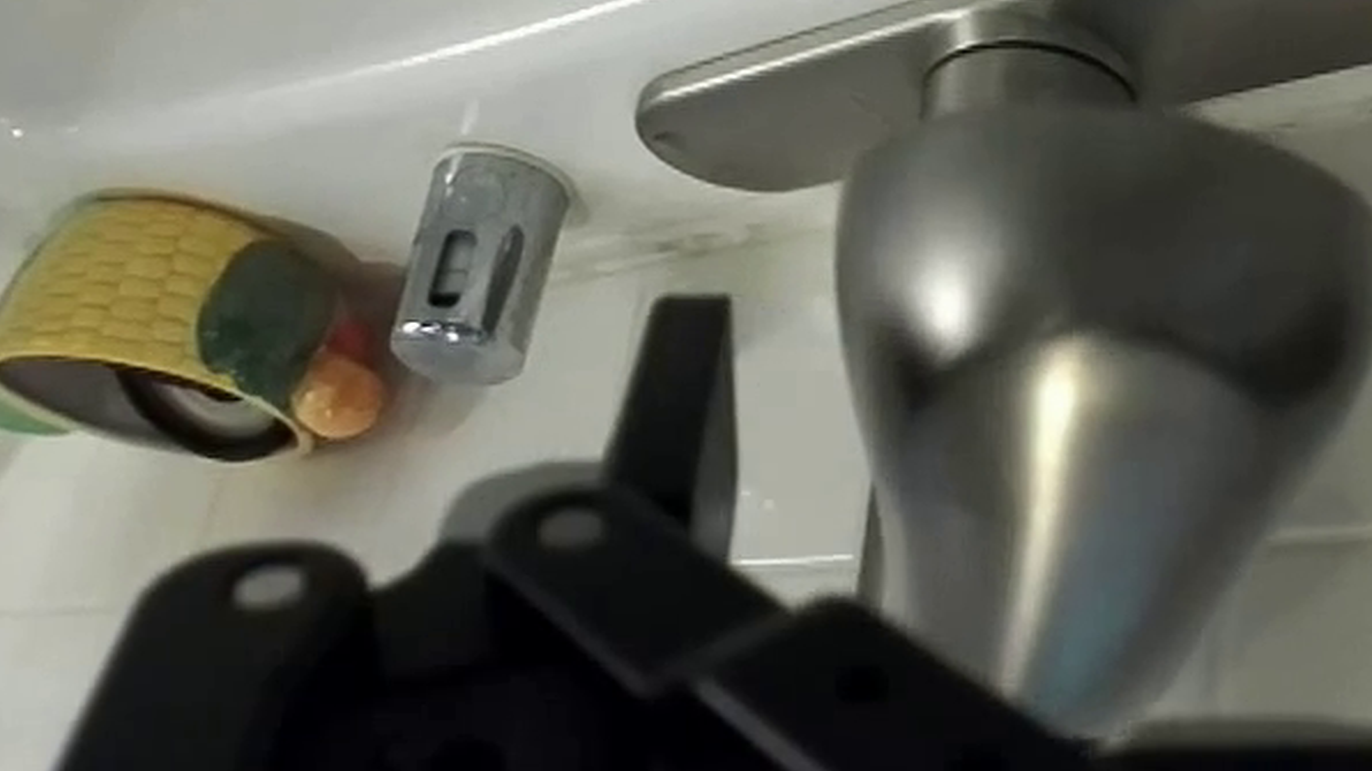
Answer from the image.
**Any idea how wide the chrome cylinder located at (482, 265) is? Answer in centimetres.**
4.1 cm

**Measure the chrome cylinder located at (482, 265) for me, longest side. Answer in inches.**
2.9 in

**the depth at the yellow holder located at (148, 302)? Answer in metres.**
0.560 m

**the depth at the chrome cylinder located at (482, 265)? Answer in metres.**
0.511 m

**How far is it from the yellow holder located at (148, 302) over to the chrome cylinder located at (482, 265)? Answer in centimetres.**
13.2 cm

